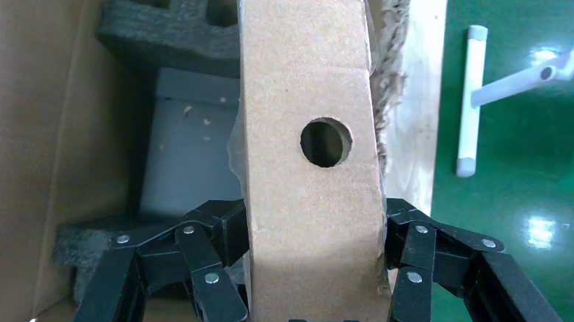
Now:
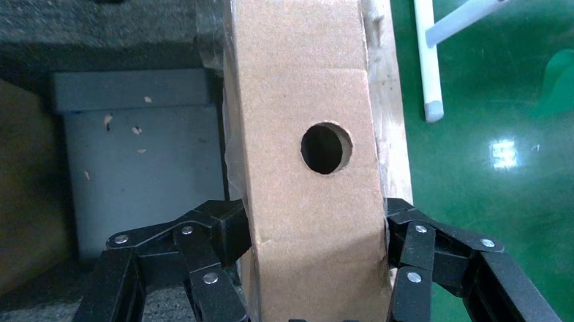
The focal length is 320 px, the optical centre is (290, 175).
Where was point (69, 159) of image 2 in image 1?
[151, 133]
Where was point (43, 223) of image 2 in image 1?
[121, 176]
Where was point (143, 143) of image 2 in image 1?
[209, 133]
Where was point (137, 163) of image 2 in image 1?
[201, 148]
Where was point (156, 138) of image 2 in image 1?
[220, 132]
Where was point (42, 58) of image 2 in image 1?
[159, 54]
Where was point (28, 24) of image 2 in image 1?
[161, 31]
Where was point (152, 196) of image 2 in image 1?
[205, 177]
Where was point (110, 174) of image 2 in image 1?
[178, 152]
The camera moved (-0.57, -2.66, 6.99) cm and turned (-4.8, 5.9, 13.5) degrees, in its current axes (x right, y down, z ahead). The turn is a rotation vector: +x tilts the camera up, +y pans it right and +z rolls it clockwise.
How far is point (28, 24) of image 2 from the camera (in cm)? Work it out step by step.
Same point in image 1: (161, 31)
Lens distortion: small
With the camera's turn undone = (161, 31) rotated by (4.8, -5.9, -13.5) degrees = (78, 31)
Shift in x = 78 − 28 = 50 px
Pixels from centre = 78 − 290 = -212 px
Depth = (focal length × move right − pixels from centre × move ahead) ÷ shift = (320 × (-0.57) − (-212) × 6.99) ÷ 50 = (-182.4 − (-1481.88)) ÷ 50 = 1299.48 ÷ 50 = 26.0 cm
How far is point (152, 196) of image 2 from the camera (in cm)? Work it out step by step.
Same point in image 1: (205, 177)
Lens distortion: small
With the camera's turn undone = (205, 177) rotated by (4.8, -5.9, -13.5) degrees = (169, 174)
Shift in y = 174 − 196 = -22 px
Pixels from centre = 174 − 175 = -1 px
Depth = (focal length × move down − pixels from centre × move ahead) ÷ shift = (320 × (-2.66) − (-1) × 6.99) ÷ (-22) = (-851.2 − (-6.99)) ÷ (-22) = -844.21 ÷ (-22) = 38.4 cm
